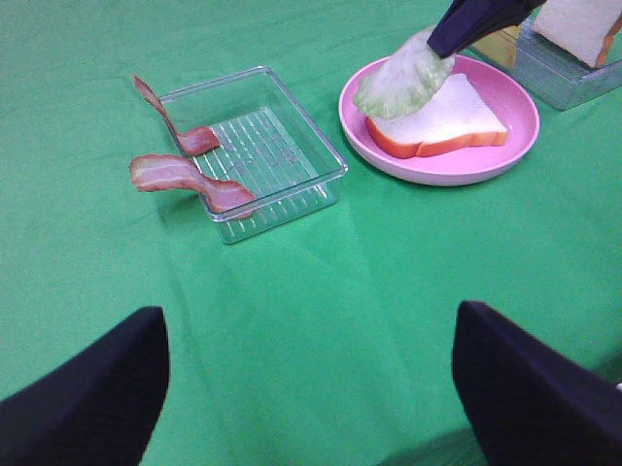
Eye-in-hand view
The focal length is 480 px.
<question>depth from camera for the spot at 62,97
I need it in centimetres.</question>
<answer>59.4 centimetres from the camera.</answer>
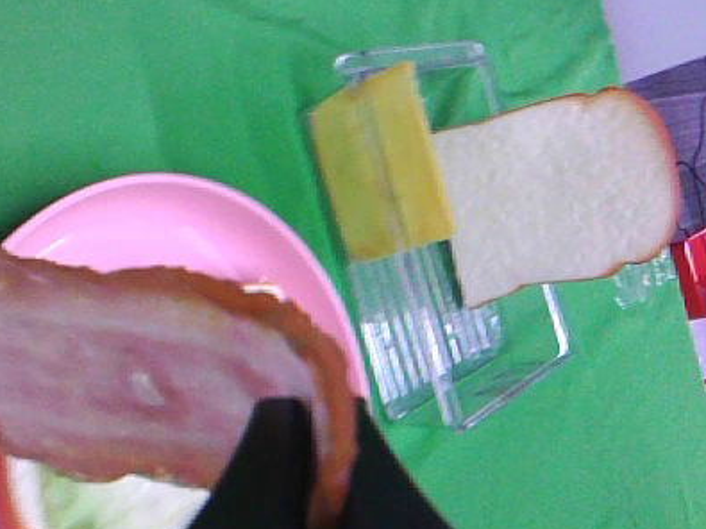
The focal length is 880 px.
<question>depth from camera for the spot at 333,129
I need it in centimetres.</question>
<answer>45.7 centimetres from the camera.</answer>
